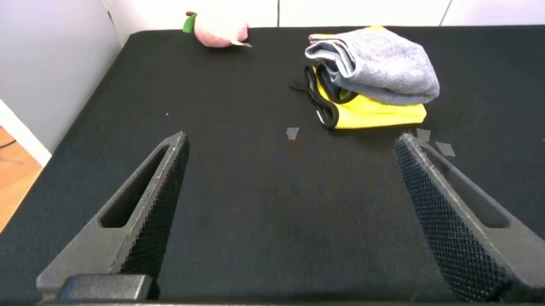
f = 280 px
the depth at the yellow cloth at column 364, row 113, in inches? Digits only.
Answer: 16.6
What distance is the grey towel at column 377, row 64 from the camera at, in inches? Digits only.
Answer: 15.6
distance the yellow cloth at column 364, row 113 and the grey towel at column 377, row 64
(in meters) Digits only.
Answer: 0.074
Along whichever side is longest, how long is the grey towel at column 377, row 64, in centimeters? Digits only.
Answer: 22.4
